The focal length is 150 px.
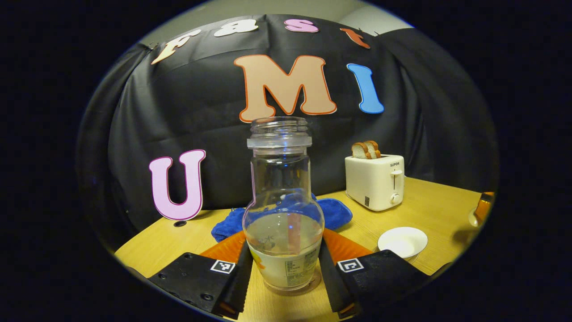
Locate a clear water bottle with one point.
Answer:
[283,210]

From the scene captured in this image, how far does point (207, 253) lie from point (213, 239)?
0.316 m

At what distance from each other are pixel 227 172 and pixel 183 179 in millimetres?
211

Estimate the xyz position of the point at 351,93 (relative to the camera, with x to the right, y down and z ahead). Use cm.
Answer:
(28.8, -35.2, 52.4)

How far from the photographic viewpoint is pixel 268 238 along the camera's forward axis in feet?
0.264

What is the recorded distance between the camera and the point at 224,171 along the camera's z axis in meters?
0.509

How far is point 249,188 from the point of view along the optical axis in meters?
0.538

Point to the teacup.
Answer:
(402,241)

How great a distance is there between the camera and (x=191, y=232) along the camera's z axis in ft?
1.060

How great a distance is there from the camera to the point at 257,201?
9.0cm

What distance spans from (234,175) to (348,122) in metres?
0.527

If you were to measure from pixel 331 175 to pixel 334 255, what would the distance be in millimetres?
525

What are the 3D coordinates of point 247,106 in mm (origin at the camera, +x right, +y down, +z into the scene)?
(-134, -219, 437)

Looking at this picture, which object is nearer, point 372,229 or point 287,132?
point 287,132

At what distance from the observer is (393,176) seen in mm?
330

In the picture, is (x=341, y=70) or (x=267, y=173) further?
(x=341, y=70)

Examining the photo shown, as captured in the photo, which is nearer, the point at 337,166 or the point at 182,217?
the point at 182,217

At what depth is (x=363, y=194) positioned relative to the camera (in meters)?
0.401

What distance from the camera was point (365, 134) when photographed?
0.570 metres
